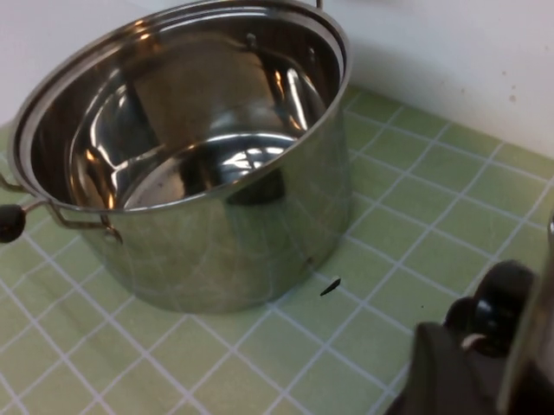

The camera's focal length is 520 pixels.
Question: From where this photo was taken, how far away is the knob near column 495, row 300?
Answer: ~7.6 inches

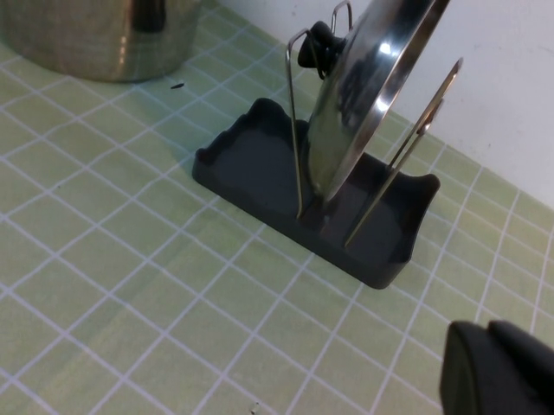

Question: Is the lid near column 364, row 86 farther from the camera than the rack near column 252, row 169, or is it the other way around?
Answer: the rack

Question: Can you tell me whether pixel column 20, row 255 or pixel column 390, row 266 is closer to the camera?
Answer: pixel column 20, row 255

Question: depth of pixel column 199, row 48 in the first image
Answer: ~18.2 inches

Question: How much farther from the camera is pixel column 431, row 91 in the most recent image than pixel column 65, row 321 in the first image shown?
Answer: 8.2 inches

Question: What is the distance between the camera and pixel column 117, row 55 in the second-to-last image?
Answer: ~17.2 inches

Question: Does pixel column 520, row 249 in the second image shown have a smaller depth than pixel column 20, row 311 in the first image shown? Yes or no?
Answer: no

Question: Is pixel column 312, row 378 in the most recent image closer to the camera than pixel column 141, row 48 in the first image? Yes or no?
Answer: yes

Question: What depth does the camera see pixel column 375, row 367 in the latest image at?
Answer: ~15.5 inches

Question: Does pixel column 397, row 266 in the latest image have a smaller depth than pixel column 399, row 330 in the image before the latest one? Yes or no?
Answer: no

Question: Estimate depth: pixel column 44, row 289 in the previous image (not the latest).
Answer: ~17.1 inches

